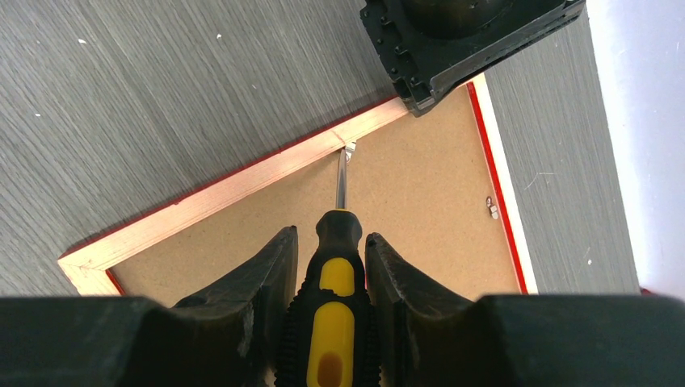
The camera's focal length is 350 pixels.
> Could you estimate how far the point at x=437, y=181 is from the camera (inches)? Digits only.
12.0
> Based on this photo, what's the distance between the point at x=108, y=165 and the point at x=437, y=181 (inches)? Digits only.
9.6
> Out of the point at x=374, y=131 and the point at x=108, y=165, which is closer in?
point at x=108, y=165
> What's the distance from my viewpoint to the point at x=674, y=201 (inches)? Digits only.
18.5
